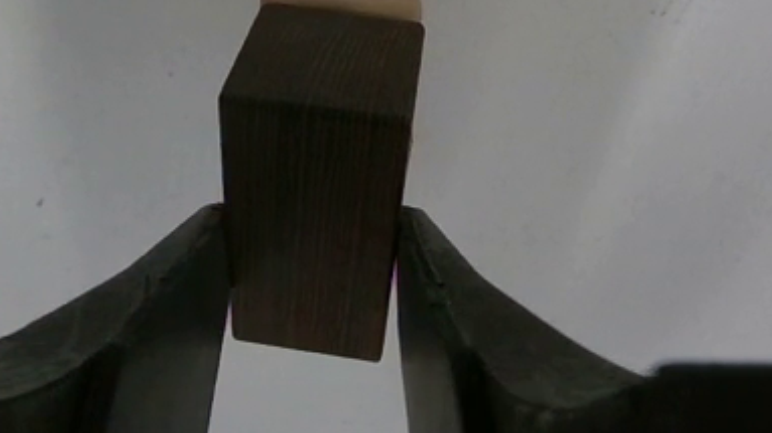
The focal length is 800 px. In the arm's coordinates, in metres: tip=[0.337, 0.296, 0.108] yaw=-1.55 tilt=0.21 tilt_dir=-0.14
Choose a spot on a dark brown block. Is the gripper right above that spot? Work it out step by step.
Dark brown block: pixel (321, 85)
Spot straight below the gripper: (312, 221)
Error right in the image ≈ 0.003 m
Error up in the image ≈ 0.034 m
Image right, in the arm's axes = (cos(yaw), sin(yaw)) = (cos(-1.55), sin(-1.55)) = (0.021, -1.000)
Image up, in the arm's axes = (-sin(yaw), cos(yaw)) = (1.000, 0.021)
Move = error right × image right + error up × image up = 0.003 × (0.021, -1.000) + 0.034 × (1.000, 0.021) = (0.034, -0.002) m
Goal = tip + move = (0.337, 0.296) + (0.034, -0.002) = (0.371, 0.294) m
Length of the move = √(0.034² + (-0.002)²) = 0.034 m
Lined up (within 0.02 m)? 0.034 ≥ 0.02, so no
